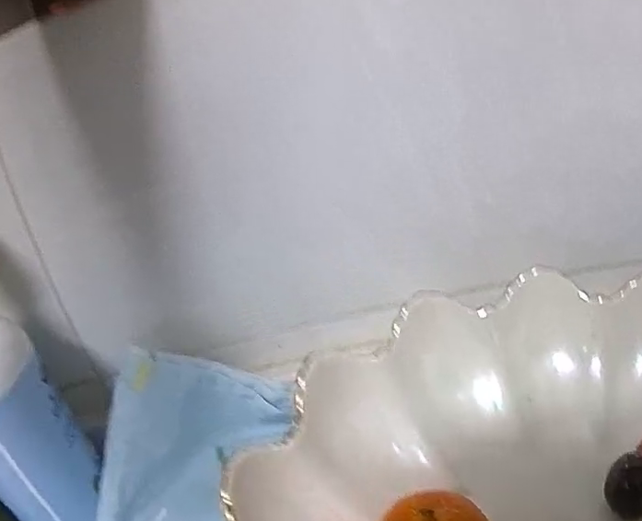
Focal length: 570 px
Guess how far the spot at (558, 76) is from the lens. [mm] 238
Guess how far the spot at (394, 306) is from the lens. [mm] 291
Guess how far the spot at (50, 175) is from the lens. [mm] 245
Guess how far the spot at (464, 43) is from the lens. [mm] 231
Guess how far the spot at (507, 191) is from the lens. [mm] 264
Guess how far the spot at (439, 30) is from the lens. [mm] 228
